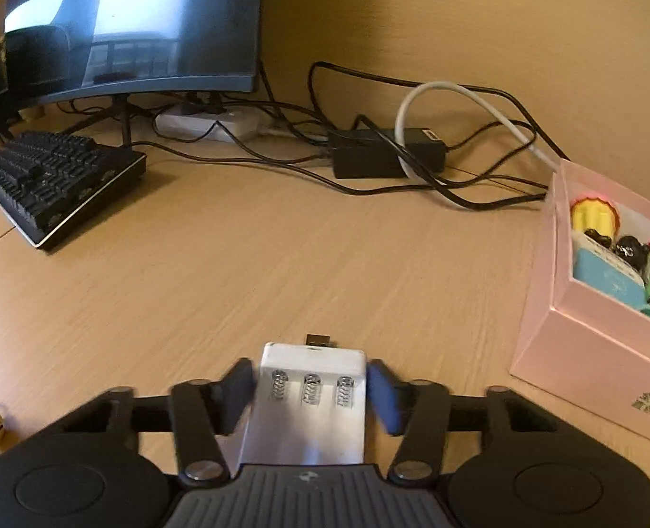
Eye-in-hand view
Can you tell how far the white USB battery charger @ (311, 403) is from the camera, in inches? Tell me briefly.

The white USB battery charger @ (311, 403) is at a depth of 5.0 inches.

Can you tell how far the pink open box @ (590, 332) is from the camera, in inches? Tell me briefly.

The pink open box @ (590, 332) is at a depth of 4.8 inches.

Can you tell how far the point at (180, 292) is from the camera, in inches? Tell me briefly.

The point at (180, 292) is at a depth of 8.2 inches.

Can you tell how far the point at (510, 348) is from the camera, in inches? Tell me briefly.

The point at (510, 348) is at a depth of 7.0 inches.

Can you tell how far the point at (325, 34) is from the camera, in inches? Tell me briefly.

The point at (325, 34) is at a depth of 13.6 inches.

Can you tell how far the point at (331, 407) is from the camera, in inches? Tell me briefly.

The point at (331, 407) is at a depth of 5.0 inches.

